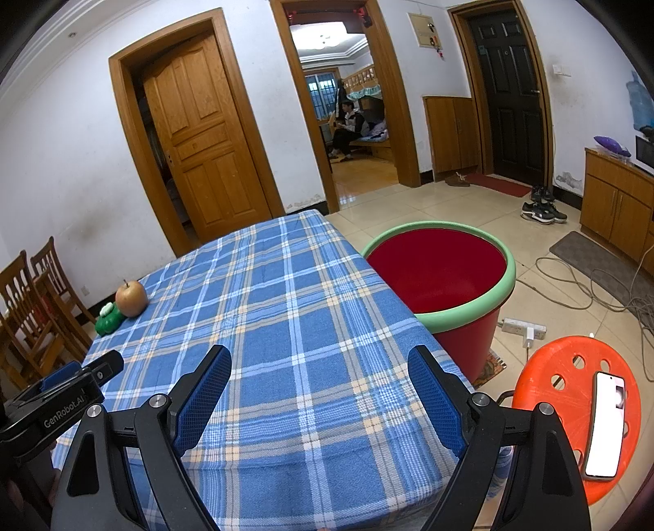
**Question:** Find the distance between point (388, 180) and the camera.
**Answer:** It's roughly 258.1 cm from the lens.

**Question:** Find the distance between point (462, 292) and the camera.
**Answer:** It's roughly 44.2 cm from the lens.

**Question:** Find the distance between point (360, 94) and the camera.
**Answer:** It's roughly 359.2 cm from the lens.

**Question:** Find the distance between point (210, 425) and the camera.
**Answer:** It's roughly 18.6 cm from the lens.

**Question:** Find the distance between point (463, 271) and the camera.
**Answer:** It's roughly 41.6 cm from the lens.

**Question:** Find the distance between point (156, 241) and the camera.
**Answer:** It's roughly 171.2 cm from the lens.

